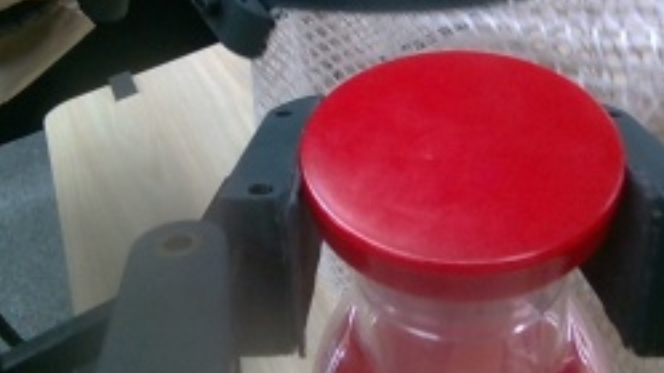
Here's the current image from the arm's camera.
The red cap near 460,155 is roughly 1.6 inches across.
